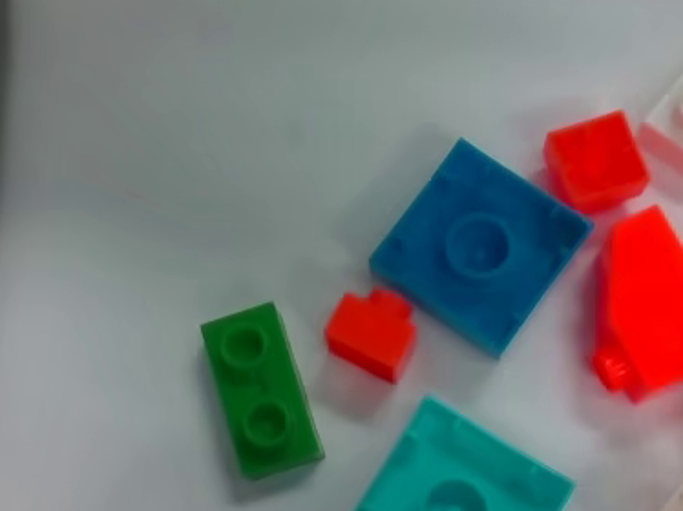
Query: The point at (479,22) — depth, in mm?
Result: Approximately 241 mm.
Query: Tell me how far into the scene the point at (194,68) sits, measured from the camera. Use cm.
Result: Maybe 24.2 cm.
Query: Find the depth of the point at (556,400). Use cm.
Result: The point at (556,400) sits about 21.7 cm away.
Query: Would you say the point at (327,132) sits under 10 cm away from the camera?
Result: Nope
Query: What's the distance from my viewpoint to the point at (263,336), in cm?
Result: Approximately 21.2 cm.
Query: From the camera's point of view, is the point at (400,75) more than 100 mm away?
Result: Yep
